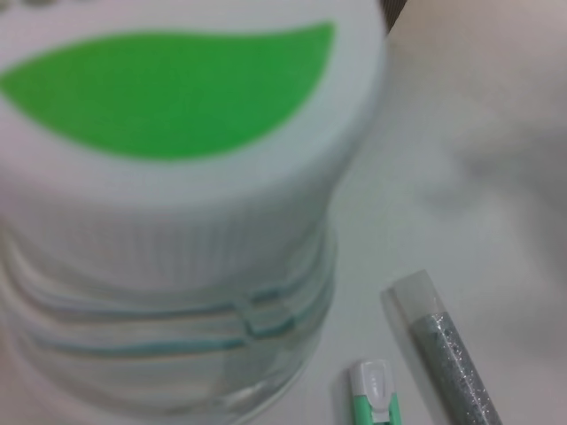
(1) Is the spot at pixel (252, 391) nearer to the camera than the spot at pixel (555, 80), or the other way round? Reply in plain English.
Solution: Of the spot at pixel (555, 80) and the spot at pixel (252, 391), the shallower in depth is the spot at pixel (252, 391).
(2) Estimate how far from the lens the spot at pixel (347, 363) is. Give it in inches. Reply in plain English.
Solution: The spot at pixel (347, 363) has a depth from the camera of 8.2 inches.
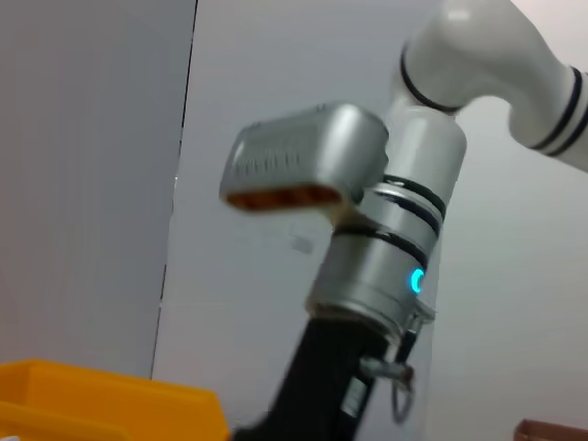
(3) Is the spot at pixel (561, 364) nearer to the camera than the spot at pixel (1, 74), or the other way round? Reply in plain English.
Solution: Of the spot at pixel (1, 74) and the spot at pixel (561, 364), the shallower in depth is the spot at pixel (1, 74).
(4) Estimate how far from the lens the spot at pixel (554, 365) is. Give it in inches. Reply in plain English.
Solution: The spot at pixel (554, 365) has a depth from the camera of 93.8 inches.
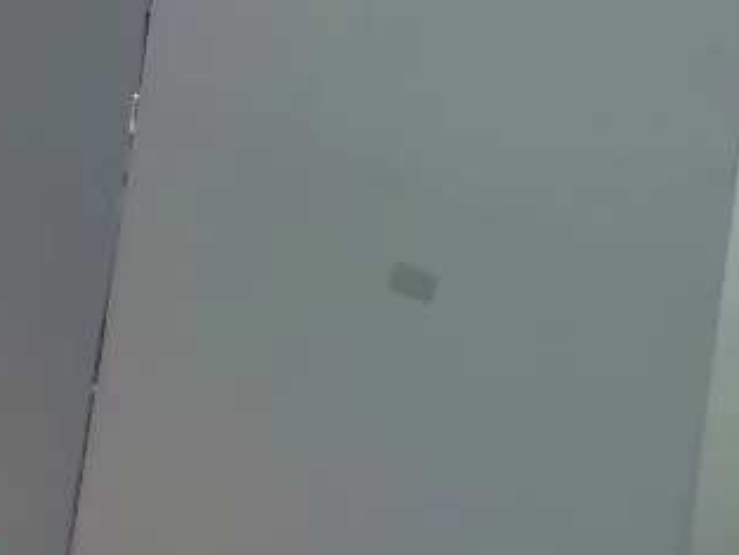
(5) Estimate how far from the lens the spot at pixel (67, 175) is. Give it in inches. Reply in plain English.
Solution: The spot at pixel (67, 175) has a depth from the camera of 34.8 inches.
